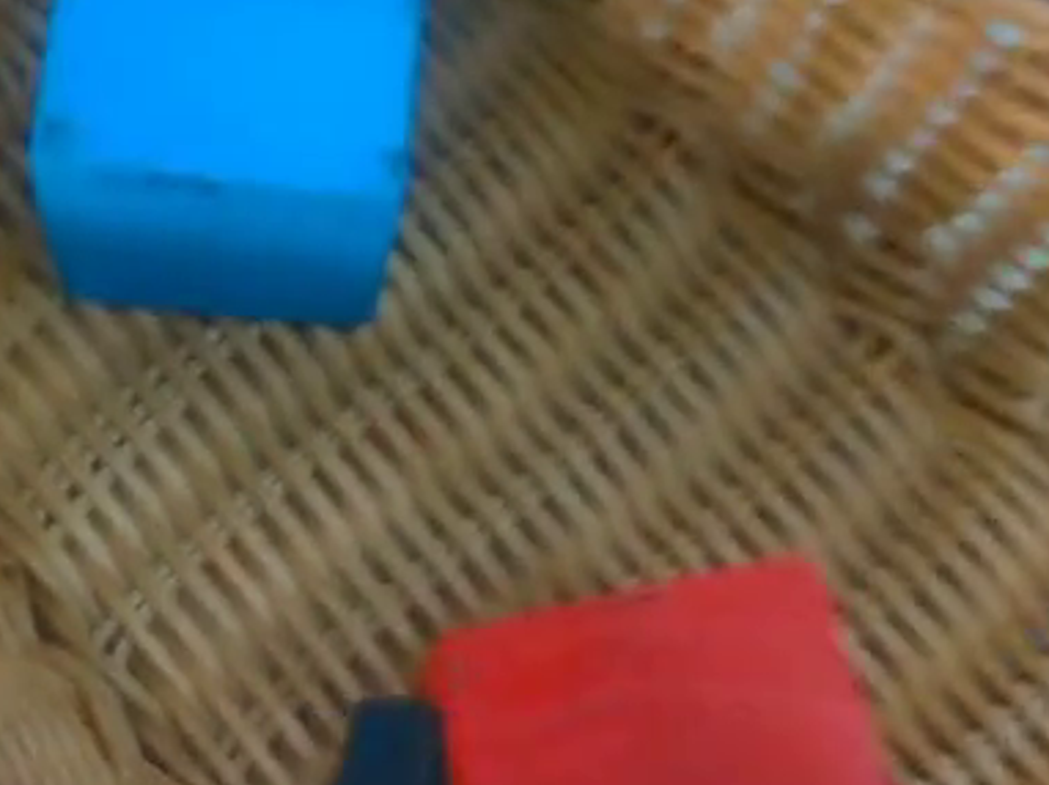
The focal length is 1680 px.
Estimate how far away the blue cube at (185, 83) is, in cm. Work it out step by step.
Real size ≈ 4.9 cm
Opposite edges: (46, 71), (412, 104)
Size in pixels = √((412 − 46)² + (104 − 71)²) = 367 px
Depth = focal length × real size ÷ size in pixels = 1680 × 4.9 ÷ 367 = 22.4 cm
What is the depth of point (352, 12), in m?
0.229
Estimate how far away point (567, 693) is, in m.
0.200
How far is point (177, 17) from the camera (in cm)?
22.7
